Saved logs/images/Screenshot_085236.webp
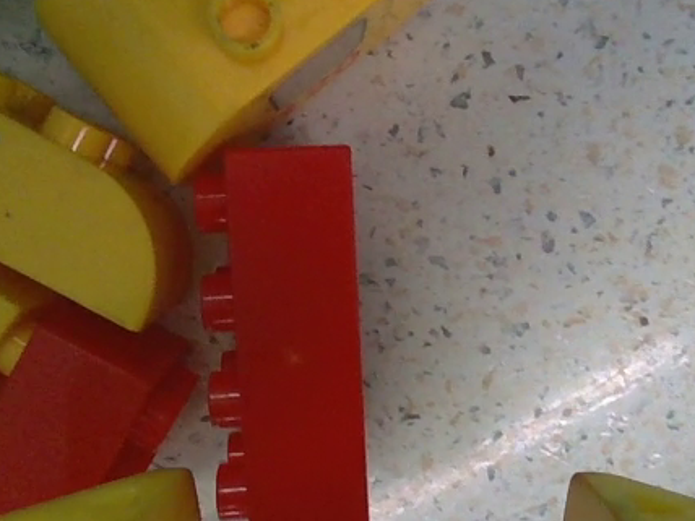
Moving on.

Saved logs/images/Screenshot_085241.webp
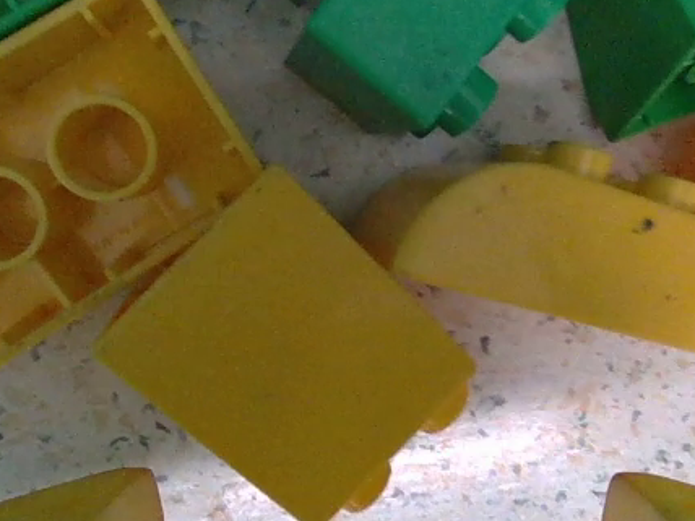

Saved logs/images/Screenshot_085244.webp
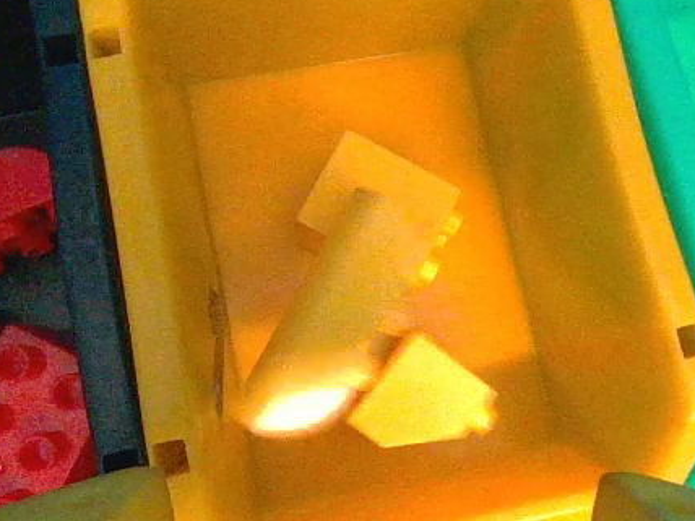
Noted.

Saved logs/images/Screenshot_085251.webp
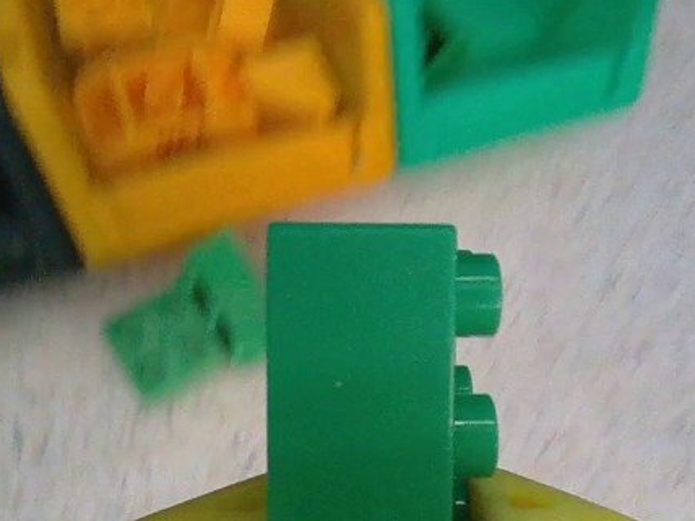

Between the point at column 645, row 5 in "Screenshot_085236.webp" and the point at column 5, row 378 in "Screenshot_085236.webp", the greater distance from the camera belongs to the point at column 645, row 5 in "Screenshot_085236.webp".
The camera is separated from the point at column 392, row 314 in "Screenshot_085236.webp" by 12.9 cm.
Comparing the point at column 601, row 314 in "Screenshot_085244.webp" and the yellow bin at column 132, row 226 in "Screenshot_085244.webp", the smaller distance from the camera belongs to the yellow bin at column 132, row 226 in "Screenshot_085244.webp".
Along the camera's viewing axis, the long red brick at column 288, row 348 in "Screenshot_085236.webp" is 9.7 cm out.
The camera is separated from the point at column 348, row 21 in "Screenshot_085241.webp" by 7.4 cm.
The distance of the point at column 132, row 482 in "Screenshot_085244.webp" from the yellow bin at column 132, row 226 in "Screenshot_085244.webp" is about 6.3 cm.
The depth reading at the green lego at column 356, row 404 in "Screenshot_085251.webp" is 6.5 cm.
